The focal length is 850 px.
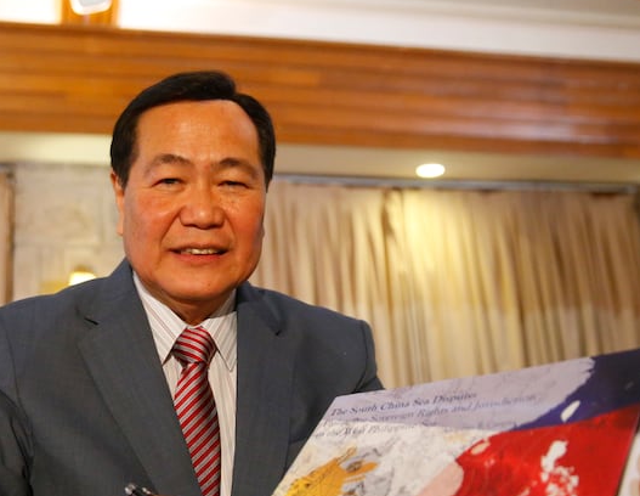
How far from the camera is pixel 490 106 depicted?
5657 millimetres

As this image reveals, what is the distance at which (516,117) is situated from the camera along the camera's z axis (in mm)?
5693

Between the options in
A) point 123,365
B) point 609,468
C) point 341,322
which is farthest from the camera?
point 341,322

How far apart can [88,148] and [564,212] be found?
343 cm

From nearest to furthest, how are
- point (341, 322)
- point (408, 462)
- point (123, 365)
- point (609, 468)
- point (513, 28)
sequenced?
point (609, 468)
point (408, 462)
point (123, 365)
point (341, 322)
point (513, 28)

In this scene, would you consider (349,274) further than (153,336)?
Yes

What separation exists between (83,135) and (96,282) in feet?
11.7

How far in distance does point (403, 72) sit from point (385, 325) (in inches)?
65.3

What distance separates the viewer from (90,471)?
120cm

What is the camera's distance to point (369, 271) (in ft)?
19.0

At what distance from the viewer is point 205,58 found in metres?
5.15

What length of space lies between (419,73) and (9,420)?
184 inches

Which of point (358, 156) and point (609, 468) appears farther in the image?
point (358, 156)

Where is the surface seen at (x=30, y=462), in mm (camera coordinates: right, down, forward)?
(-429, 318, 1232)

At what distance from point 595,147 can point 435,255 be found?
4.26 feet

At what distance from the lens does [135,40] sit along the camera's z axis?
5028mm

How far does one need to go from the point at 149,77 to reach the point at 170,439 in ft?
13.4

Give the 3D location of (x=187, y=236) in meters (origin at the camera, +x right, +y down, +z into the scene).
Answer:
(-0.23, -0.02, 1.44)

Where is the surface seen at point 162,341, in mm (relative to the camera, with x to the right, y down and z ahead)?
(-269, 158, 1430)

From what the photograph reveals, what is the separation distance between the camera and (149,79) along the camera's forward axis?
501 cm

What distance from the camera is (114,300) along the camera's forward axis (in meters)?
1.41

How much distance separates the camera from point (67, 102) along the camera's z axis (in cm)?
489

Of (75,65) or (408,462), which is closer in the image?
(408,462)
